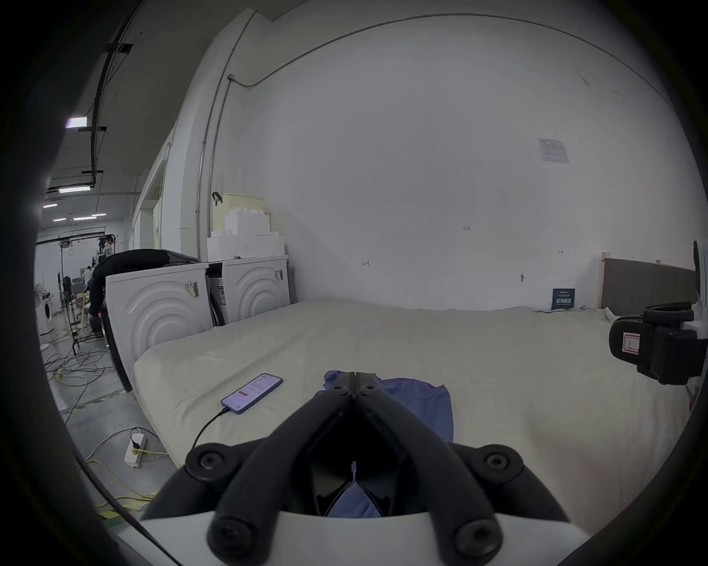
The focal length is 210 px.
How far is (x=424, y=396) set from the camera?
1.285 feet

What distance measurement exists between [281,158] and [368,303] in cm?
145.7

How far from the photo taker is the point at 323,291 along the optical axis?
1551mm

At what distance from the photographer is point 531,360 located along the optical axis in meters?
0.44

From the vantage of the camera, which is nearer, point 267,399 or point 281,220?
point 267,399

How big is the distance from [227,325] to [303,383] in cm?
64.6

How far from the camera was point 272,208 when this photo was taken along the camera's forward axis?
168.0 cm

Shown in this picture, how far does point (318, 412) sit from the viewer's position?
0.07 metres

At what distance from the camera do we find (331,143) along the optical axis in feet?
4.39

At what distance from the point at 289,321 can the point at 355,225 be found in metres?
0.76

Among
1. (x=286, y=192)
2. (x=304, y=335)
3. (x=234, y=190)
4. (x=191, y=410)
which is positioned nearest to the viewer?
(x=191, y=410)

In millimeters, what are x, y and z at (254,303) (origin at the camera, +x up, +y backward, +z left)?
(-125, -1233, 634)

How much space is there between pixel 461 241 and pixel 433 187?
1.193 ft

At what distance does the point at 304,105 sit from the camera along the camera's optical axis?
4.539ft

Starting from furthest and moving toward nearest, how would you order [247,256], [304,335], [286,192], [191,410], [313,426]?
[286,192]
[247,256]
[304,335]
[191,410]
[313,426]

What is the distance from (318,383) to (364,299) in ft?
3.11

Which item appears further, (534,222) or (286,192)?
(286,192)

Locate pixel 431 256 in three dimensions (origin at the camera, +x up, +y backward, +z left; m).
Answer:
(0.161, -1.177, -0.455)

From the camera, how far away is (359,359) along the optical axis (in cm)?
60.1

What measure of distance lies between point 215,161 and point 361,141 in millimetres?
1537

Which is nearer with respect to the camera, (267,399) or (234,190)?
(267,399)

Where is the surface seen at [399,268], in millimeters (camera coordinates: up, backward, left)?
(96, -1274, -280)

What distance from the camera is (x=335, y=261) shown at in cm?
147.0
